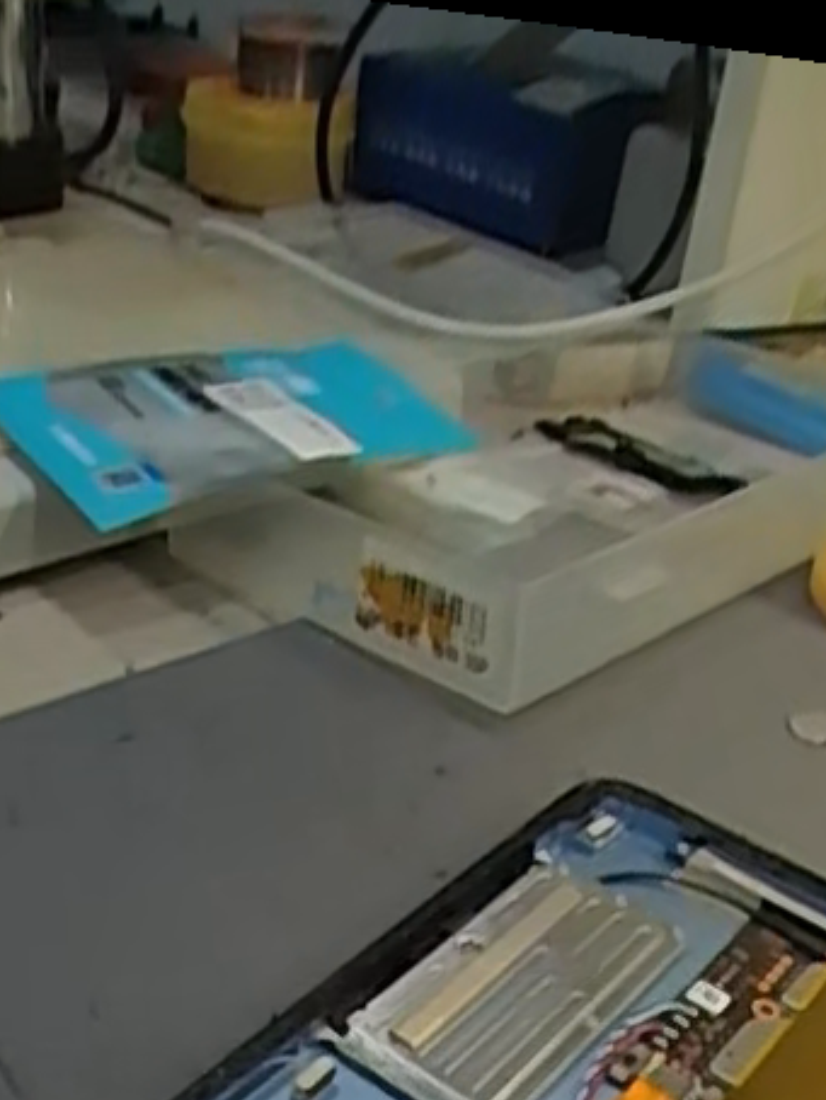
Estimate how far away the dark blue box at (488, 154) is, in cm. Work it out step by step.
Endpoints: (356, 91), (621, 175)
True size ≈ 11.0 cm
Size in the image = √((621 - 356)² + (175 - 91)²) = 278 px
Focal length ≈ 1540 px
Depth = focal length × true size / size in the image = 1540 × 11.0 / 278 = 60.9 cm
